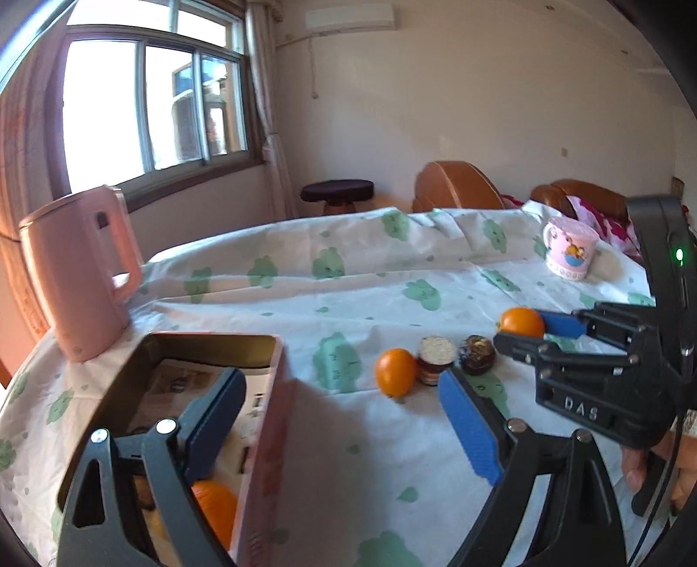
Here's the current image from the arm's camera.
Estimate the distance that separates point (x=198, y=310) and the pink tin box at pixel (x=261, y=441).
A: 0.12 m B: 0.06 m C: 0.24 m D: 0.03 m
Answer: C: 0.24 m
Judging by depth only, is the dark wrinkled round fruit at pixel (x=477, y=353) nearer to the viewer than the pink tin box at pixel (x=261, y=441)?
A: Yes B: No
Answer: B: No
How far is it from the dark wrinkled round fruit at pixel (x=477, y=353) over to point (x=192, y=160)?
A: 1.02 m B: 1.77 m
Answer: B: 1.77 m
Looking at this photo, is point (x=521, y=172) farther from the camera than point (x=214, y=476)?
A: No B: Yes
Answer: B: Yes
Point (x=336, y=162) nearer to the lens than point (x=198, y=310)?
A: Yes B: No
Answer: B: No
